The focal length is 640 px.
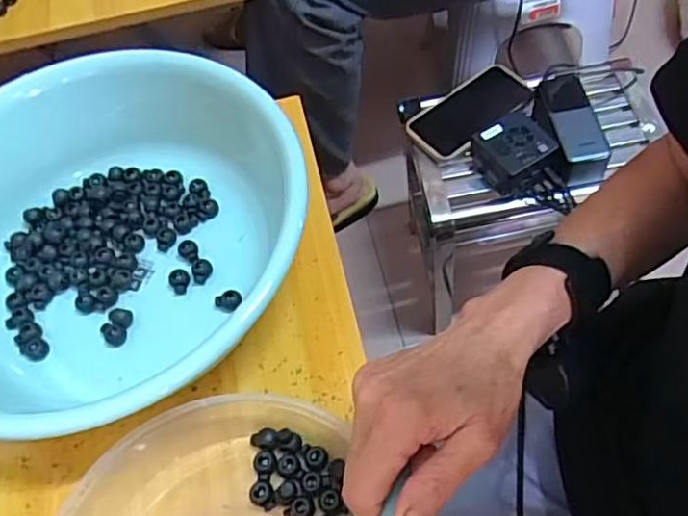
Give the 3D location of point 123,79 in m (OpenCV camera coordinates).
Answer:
(-0.176, -0.143, 0.528)

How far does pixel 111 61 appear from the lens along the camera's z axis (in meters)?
0.522

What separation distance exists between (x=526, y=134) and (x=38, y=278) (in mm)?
526

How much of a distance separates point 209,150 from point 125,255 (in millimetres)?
110

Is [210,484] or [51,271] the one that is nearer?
[210,484]

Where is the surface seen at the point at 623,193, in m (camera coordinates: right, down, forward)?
(0.170, -0.039, 0.381)

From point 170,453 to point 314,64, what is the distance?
53.9cm

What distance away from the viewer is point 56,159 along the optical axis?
1.811 ft

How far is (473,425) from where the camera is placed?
290 millimetres

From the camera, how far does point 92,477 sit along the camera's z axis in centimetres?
40.9

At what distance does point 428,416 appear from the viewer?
28.7 centimetres

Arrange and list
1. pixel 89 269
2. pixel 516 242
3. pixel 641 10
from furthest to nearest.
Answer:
pixel 641 10, pixel 516 242, pixel 89 269

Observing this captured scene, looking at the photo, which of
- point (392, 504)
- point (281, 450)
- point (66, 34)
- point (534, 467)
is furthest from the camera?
point (66, 34)

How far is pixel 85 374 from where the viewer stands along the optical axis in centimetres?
48.9

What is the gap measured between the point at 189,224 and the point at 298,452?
0.216m

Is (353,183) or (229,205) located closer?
(229,205)

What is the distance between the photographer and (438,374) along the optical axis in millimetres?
303

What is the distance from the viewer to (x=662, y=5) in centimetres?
135.2

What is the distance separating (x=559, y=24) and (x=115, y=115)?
0.767 m

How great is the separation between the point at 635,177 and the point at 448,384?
0.192 meters

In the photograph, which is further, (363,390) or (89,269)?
(89,269)

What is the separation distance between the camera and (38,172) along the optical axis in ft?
1.799

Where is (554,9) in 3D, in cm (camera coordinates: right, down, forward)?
(33.2, -39.2, 99.2)
